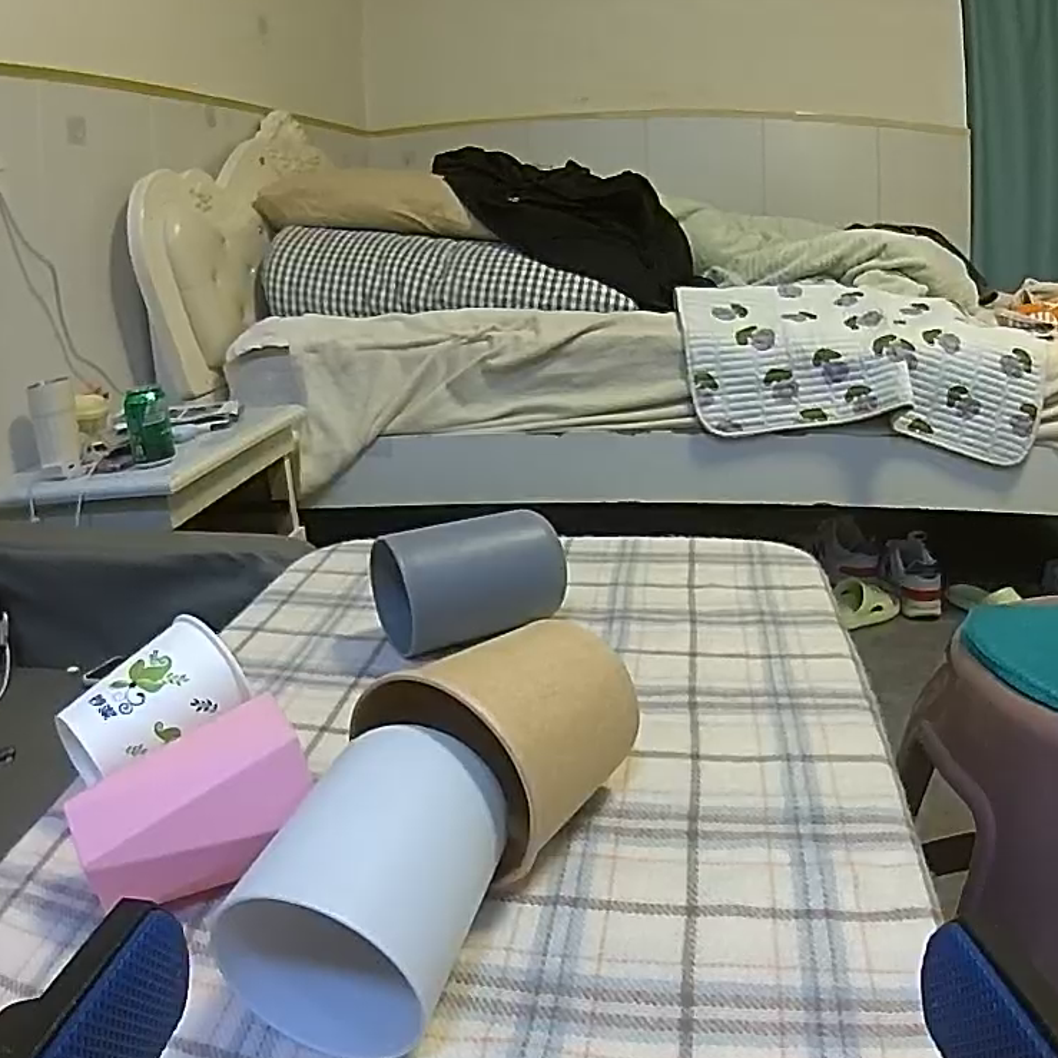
Query: If a flashlight at the white cup at (325,944) were aimed straight at the brown cup at (540,697), which way across the photo would its beam point, left or right?
Result: Right.
Query: If a vertical line swept across the image from right to left, which would it hit last: the white cup at (325,944) or the brown cup at (540,697)?
Result: The white cup.
